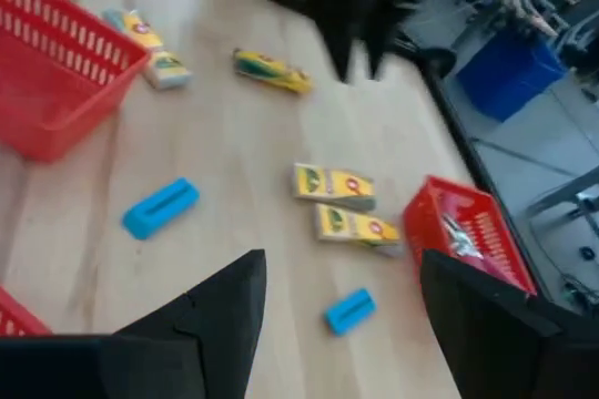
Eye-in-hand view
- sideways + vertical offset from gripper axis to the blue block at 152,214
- 4.9 in left, 1.8 in down
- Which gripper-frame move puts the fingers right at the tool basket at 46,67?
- 9.0 in left, 2.2 in up, 8.6 in forward
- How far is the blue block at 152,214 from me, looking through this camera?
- 10.3 in
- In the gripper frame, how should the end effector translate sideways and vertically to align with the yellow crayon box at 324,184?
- 0.2 in right, 2.1 in down
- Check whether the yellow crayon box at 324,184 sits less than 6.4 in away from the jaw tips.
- no
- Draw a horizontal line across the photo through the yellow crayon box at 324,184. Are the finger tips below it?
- yes
